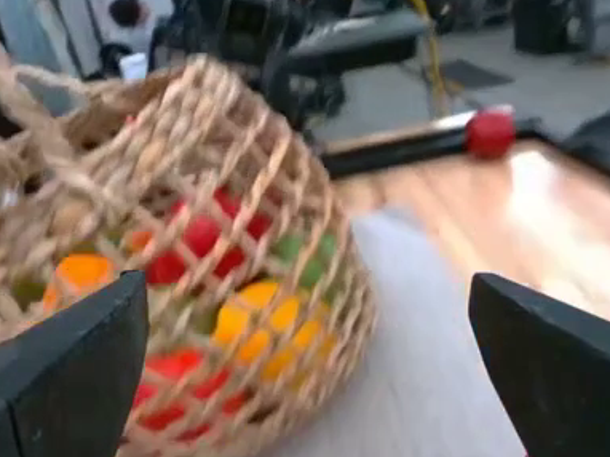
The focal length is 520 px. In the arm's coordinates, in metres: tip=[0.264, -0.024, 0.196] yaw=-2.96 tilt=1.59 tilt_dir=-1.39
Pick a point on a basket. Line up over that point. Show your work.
Basket: at (171, 157)
Going straight down, the gripper lands: below the picture
Error right in the picture ≈ -0.058 m
Error up in the picture ≈ 0.147 m
Picture right, in the arm's axes = (cos(yaw), sin(yaw)) = (cos(-2.96), sin(-2.96)) = (-0.984, -0.181)
Picture up, in the arm's axes = (-sin(yaw), cos(yaw)) = (0.181, -0.984)
Move = error right × picture right + error up × picture up = -0.058 × (-0.984, -0.181) + 0.147 × (0.181, -0.984) = (0.084, -0.134) m
Target = tip + move = (0.264, -0.024) + (0.084, -0.134) = (0.348, -0.158) m
Distance to move = √(0.084² + (-0.134)²) = 0.158 m
Lined up before the move (within 0.02 m)? 0.158 ≥ 0.02, so no
